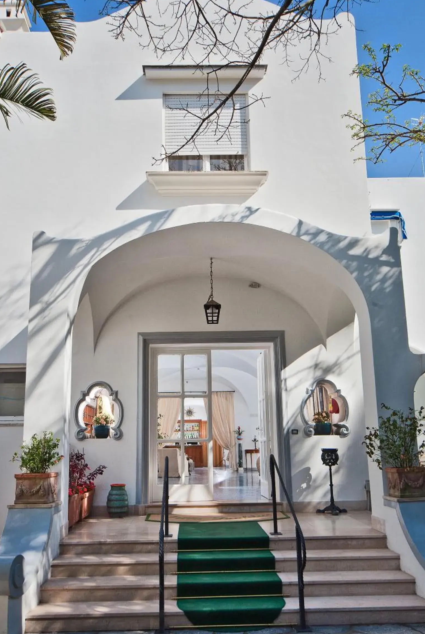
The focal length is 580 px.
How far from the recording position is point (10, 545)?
5081 millimetres

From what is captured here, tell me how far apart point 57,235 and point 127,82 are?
7.52ft

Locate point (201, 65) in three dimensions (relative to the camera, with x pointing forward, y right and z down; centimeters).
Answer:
(771, -15, -328)

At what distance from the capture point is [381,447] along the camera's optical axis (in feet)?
19.3

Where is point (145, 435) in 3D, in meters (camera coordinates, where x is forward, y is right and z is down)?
(8.19, -0.95, 1.68)

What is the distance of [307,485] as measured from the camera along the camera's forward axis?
8046 millimetres

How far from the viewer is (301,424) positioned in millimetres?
8188

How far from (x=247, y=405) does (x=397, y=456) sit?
44.7ft

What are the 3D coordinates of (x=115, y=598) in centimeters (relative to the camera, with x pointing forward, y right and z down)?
(503, -86, 248)

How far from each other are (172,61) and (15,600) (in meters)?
6.71

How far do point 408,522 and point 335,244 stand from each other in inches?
117

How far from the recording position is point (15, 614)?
4.51 meters

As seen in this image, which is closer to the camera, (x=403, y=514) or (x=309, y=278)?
(x=403, y=514)

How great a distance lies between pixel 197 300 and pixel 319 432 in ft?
8.41

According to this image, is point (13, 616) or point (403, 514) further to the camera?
point (403, 514)

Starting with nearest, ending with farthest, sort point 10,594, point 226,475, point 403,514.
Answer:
point 10,594, point 403,514, point 226,475

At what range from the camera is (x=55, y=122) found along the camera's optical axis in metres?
7.77

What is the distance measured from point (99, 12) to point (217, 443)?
16.9 metres

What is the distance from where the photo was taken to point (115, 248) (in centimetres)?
654

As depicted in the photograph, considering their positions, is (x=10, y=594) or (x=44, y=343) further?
(x=44, y=343)

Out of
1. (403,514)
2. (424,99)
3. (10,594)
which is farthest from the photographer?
(424,99)

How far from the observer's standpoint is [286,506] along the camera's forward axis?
7.92 m

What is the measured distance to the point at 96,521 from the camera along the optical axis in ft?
23.7
